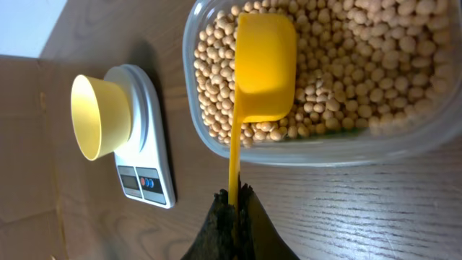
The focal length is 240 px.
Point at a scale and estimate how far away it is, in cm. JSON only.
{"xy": [141, 162], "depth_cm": 35.3}
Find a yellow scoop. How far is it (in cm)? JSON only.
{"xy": [267, 38], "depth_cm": 11.9}
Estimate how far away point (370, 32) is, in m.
0.12
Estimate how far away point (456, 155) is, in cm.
13.6
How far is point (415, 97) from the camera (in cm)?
11.3
